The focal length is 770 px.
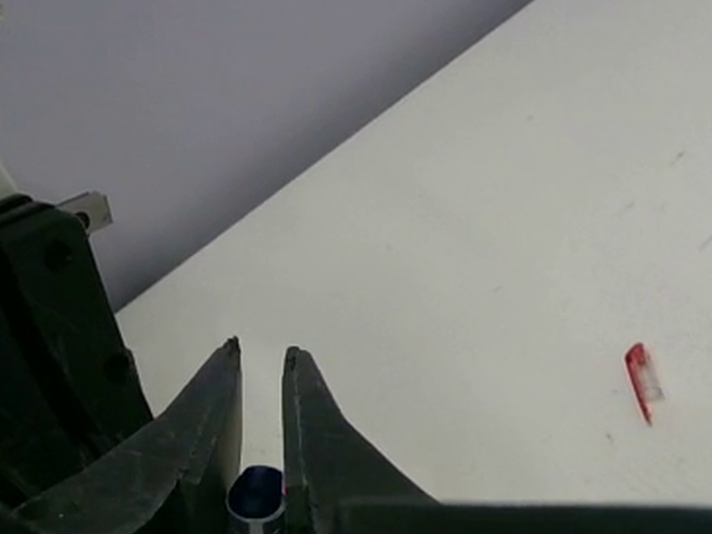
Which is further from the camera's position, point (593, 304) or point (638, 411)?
point (593, 304)

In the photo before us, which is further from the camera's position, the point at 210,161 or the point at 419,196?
the point at 210,161

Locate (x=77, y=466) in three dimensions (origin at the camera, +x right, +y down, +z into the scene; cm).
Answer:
(-6.5, 4.7, 17.4)

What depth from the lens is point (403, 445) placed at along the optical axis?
48.3 centimetres

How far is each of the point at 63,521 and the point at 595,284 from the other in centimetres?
47.7

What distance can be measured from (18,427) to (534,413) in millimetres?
347

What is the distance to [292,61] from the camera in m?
0.773

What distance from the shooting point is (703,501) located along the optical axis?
38.6 centimetres

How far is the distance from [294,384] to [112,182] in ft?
2.169

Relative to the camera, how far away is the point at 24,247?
0.178m

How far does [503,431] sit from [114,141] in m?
0.463

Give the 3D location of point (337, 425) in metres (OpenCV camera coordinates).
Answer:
(-0.003, 0.022, 0.105)

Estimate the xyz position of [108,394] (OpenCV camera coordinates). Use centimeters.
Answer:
(-6.1, 3.1, 18.5)

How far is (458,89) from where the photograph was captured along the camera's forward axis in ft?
2.478

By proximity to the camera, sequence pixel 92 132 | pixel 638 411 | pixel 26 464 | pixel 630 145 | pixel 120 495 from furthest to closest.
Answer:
pixel 92 132 > pixel 630 145 > pixel 638 411 > pixel 26 464 > pixel 120 495

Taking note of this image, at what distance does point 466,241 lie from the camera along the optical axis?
0.593 m

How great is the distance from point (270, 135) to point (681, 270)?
1.455ft

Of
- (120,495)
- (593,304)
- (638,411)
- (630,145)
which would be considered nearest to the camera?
(120,495)

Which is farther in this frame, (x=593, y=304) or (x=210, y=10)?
(x=210, y=10)

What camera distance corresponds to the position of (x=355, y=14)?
78.4cm

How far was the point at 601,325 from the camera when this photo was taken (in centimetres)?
48.5

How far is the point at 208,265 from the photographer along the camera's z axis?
72.5 cm

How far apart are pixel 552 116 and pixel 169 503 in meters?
0.628
